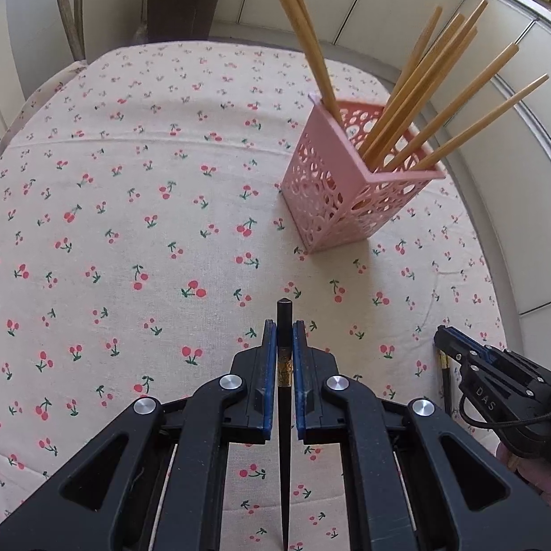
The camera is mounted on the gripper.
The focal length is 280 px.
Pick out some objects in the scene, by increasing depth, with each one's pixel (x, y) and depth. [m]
- wooden chopstick: [439, 77]; 0.138 m
- wooden chopstick: [446, 149]; 0.146 m
- wooden chopstick: [445, 113]; 0.147 m
- wooden chopstick: [412, 80]; 0.150 m
- pink plastic basket: [332, 198]; 0.171 m

